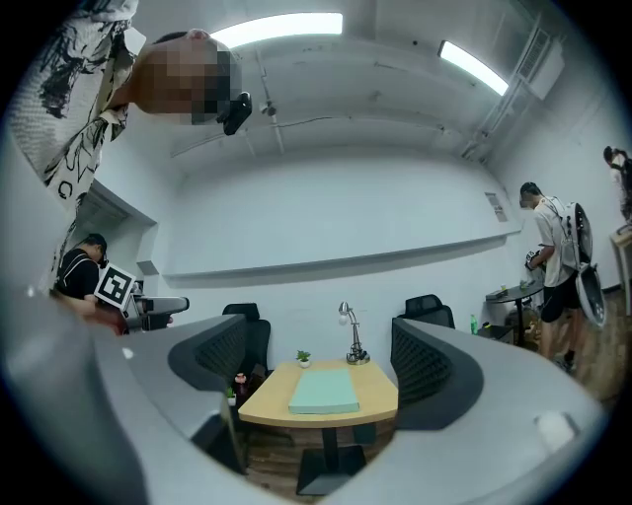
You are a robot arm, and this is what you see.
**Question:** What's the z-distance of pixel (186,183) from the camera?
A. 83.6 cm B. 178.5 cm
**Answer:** B

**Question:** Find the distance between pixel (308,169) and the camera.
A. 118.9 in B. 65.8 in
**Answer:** B

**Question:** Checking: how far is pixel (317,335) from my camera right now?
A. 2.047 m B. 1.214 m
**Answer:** B

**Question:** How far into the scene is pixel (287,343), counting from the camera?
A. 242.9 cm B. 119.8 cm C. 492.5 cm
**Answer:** B

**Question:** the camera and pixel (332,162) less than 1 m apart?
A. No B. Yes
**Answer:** A

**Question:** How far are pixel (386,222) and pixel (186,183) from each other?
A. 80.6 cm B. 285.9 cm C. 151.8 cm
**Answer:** B

